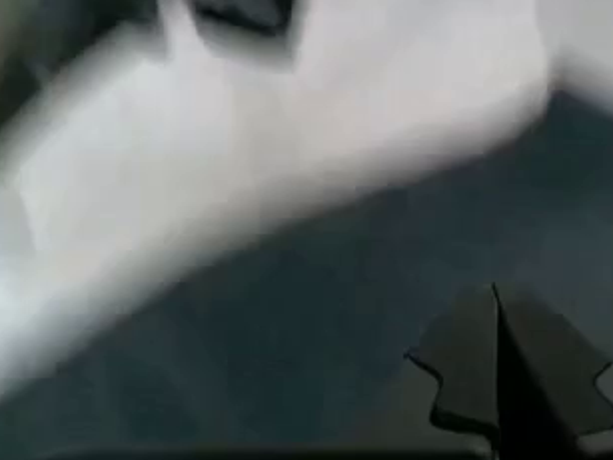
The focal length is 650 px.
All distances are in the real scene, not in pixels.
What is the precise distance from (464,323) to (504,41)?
274mm

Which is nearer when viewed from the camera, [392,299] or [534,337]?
[534,337]

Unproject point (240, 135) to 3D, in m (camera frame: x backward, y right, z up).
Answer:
(-0.302, -0.029, 0.043)

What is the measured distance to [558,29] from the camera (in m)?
0.32

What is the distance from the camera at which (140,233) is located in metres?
0.27

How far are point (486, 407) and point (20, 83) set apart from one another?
16.3 cm

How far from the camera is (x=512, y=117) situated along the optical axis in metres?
0.28

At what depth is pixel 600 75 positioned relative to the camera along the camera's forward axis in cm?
29.1

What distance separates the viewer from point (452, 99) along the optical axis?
11.69 inches

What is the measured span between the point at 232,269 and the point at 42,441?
80 millimetres

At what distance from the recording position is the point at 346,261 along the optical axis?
0.797 feet

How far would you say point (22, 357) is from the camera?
0.796 ft

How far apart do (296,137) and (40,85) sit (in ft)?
0.41

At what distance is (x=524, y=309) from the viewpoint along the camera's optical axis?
8.7 centimetres

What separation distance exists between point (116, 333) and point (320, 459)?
0.709ft

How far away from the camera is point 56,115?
33.3 cm

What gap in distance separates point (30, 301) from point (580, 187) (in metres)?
0.21

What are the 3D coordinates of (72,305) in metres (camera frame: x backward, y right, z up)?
(-0.253, -0.082, -0.027)

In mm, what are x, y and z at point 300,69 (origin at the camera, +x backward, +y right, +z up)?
(-330, -2, 82)

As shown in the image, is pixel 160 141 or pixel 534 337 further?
pixel 160 141

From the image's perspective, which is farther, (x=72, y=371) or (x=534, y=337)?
(x=72, y=371)
